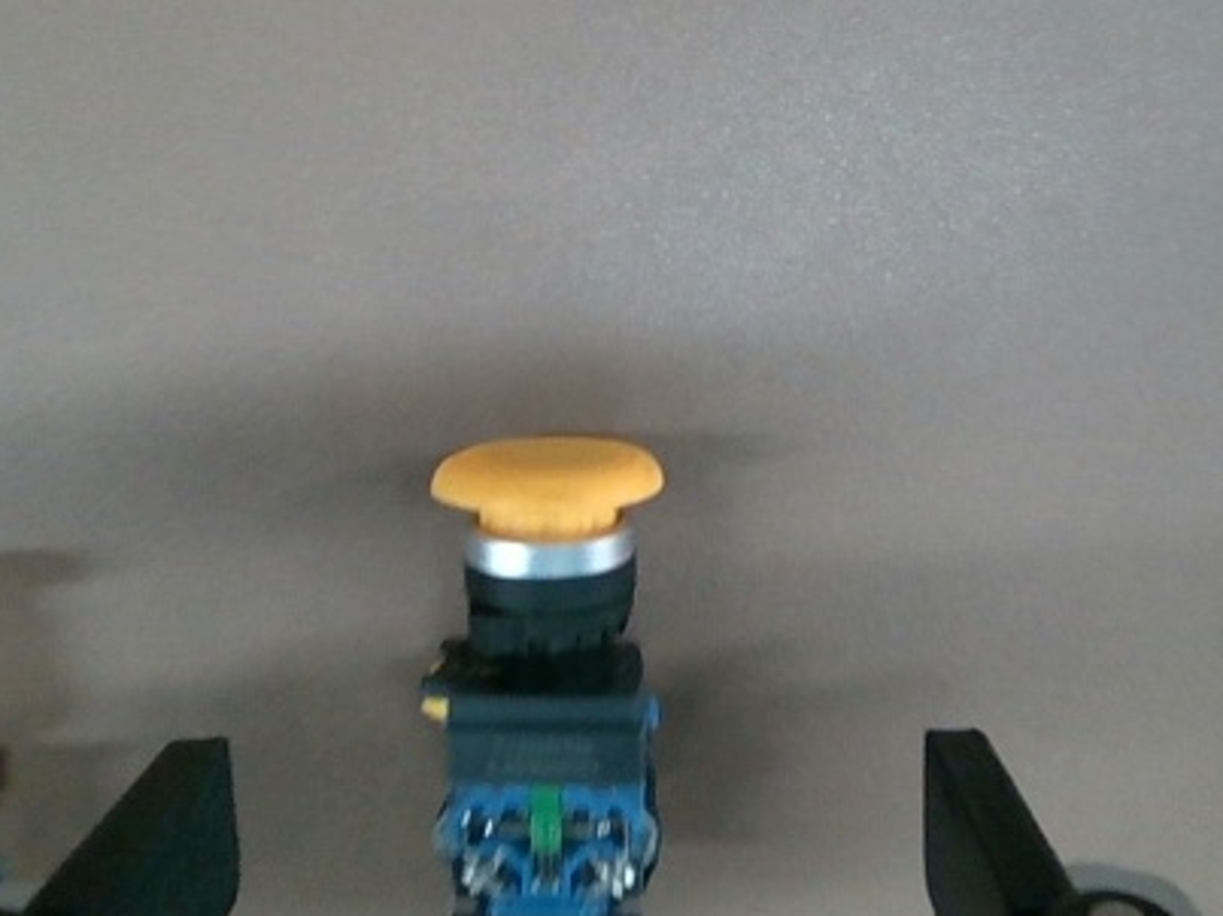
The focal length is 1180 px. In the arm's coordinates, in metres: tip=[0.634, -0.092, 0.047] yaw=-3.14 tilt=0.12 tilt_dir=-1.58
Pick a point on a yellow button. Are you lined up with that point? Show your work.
Yellow button: pixel (550, 687)
Spot straight below the gripper: (589, 686)
Error right in the image ~ -0.007 m
Error up in the image ~ -0.001 m
Image right, in the arm's axes = (cos(yaw), sin(yaw)) = (cos(-3.14), sin(-3.14)) = (-1.000, -0.002)
Image up, in the arm's axes = (-sin(yaw), cos(yaw)) = (0.002, -1.000)
Move = error right * image right + error up * image up = -0.007 * (-1.000, -0.002) + (-0.001) * (0.002, -1.000) = (0.007, 0.001) m
Goal = tip + move = (0.634, -0.092) + (0.007, 0.001) = (0.641, -0.091) m
Distance to move = sqrt(0.007**2 + 0.001**2) = 0.007 m
Lined up (within 0.02 m)? 0.007 < 0.02, so yes
